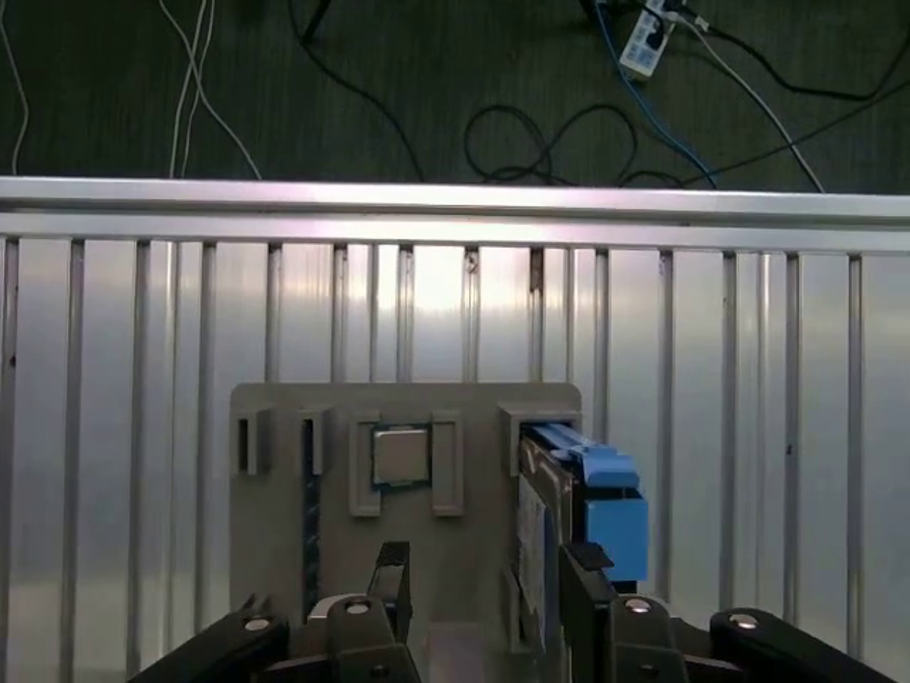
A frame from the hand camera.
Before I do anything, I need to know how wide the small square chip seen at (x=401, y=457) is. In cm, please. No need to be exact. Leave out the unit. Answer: 3
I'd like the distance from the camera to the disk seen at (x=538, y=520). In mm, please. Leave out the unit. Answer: 237
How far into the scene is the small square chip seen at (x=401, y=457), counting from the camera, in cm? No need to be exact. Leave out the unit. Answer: 32
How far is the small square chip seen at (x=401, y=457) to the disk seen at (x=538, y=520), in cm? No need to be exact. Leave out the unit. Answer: 11
